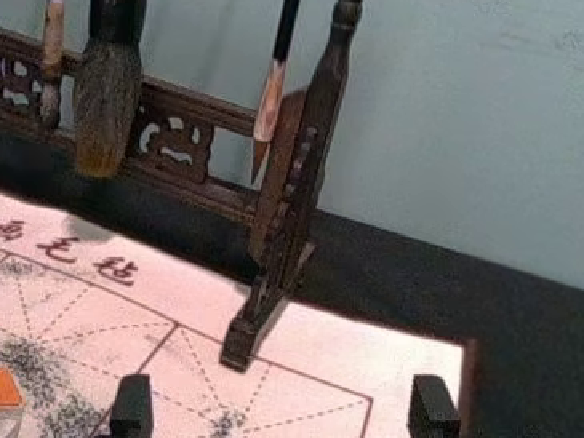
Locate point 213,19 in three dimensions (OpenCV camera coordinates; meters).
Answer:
(-0.053, -0.135, 0.421)

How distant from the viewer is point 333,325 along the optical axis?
1.120ft

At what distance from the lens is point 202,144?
0.315 meters

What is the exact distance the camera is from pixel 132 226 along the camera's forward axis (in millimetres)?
380

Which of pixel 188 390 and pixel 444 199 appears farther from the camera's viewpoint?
pixel 444 199

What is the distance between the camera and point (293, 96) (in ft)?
0.930

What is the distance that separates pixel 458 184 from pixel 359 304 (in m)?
0.119

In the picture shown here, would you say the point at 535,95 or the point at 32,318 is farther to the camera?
the point at 535,95

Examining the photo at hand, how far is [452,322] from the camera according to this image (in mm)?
368

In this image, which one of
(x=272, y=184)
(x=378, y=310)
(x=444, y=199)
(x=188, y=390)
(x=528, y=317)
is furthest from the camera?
(x=444, y=199)

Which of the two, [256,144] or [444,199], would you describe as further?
[444,199]

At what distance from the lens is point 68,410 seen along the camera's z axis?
255mm

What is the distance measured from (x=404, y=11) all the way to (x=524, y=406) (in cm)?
23.5

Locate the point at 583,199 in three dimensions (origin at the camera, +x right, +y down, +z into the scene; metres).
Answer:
(0.184, -0.013, 0.411)

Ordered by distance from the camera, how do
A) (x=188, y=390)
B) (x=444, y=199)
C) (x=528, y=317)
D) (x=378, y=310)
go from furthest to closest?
(x=444, y=199)
(x=528, y=317)
(x=378, y=310)
(x=188, y=390)

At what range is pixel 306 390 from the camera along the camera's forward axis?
0.297 metres

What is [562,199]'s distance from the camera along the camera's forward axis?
41.3 cm

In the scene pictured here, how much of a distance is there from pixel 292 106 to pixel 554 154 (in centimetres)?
20.2

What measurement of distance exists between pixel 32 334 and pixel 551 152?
32.0 cm

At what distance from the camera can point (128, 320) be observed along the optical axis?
1.009 feet

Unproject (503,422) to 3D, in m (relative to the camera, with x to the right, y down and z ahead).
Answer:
(0.099, 0.096, 0.307)

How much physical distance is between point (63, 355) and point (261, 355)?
93 mm

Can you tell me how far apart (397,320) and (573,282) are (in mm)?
151
